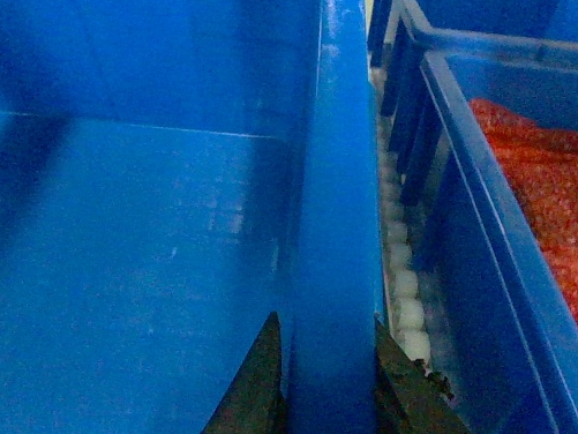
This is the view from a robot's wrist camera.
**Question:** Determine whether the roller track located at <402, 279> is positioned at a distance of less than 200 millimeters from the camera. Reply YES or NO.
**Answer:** NO

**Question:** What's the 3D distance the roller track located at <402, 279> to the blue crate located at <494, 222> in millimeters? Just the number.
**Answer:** 196

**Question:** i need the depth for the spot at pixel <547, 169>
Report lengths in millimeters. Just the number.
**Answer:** 440

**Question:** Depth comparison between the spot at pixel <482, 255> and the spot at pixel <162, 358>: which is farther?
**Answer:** spot at pixel <482, 255>

